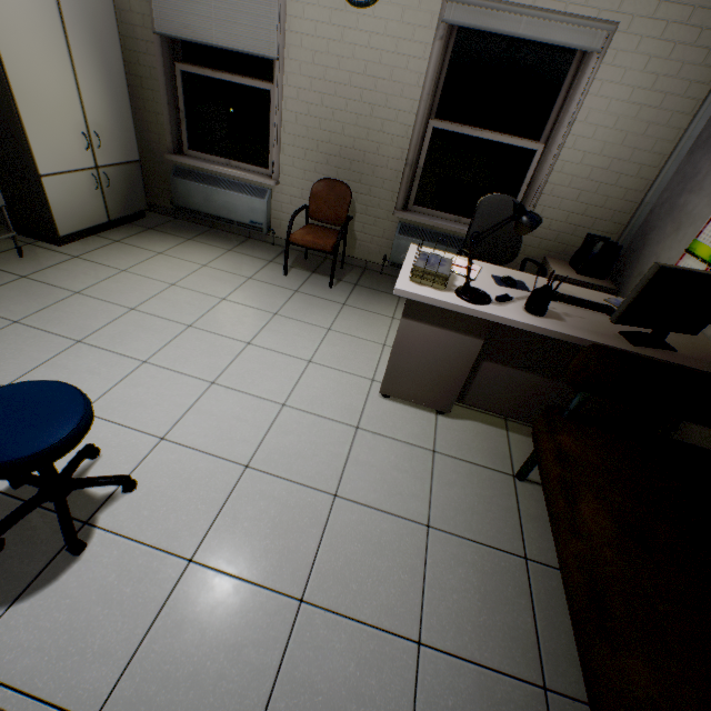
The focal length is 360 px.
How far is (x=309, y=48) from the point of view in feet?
10.7

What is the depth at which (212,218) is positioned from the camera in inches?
169

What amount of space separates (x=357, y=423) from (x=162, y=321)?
1.75 metres

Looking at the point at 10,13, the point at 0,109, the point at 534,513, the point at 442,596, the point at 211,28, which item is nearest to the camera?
the point at 442,596

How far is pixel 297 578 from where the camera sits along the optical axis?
60.3 inches

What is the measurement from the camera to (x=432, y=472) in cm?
209

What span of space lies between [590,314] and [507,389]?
2.14 feet

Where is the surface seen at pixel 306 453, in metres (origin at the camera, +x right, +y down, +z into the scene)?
(-0.28, 0.57, 2.04)

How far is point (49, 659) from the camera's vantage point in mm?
1206

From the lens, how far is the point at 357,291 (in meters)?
3.79

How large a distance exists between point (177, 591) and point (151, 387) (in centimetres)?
125

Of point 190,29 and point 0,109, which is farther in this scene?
point 190,29

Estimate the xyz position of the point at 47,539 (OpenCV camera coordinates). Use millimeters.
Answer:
(-1286, 767, 1483)

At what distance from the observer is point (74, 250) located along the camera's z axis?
3.44 m

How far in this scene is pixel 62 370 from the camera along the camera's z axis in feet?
7.29

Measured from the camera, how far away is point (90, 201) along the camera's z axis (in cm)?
356

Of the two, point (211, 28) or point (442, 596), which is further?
point (211, 28)

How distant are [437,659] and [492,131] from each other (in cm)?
403

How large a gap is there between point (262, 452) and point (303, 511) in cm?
42

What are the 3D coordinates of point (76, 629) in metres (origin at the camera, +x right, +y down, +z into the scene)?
(-1.00, 0.98, 1.28)

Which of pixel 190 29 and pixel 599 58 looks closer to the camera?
pixel 599 58

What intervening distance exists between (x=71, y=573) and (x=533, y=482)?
2.34 metres

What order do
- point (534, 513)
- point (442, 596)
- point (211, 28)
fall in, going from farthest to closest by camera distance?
1. point (211, 28)
2. point (534, 513)
3. point (442, 596)
